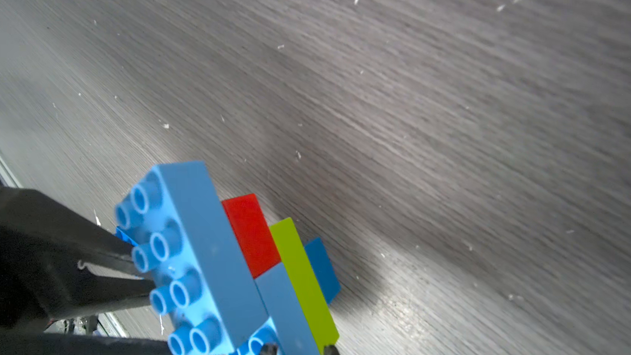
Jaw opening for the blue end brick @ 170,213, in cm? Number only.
3.3

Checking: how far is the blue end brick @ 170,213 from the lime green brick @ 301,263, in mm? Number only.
60

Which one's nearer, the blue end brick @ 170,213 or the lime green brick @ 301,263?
blue end brick

